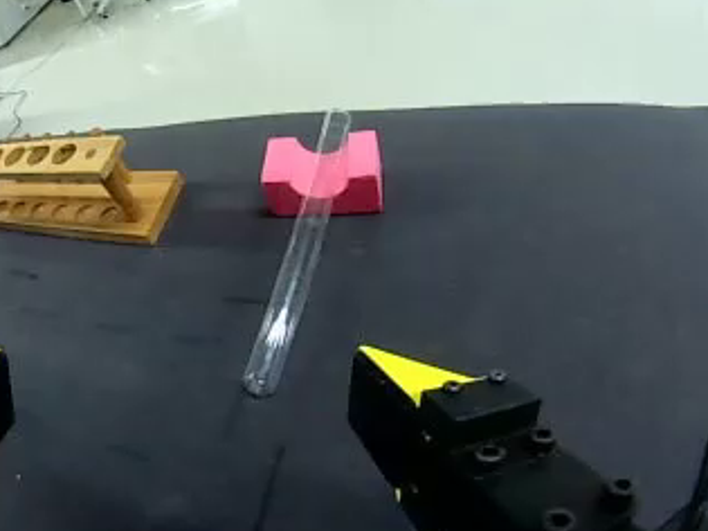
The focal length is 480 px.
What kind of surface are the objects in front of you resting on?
a dark, cloth-like tabletop

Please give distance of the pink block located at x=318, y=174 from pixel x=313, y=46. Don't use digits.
one hundred eighty centimetres

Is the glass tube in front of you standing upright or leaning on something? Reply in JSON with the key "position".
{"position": "leaning"}

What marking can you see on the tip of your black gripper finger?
a yellow triangle

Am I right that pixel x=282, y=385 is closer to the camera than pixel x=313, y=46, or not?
yes

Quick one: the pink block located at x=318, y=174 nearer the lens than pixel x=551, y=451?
no

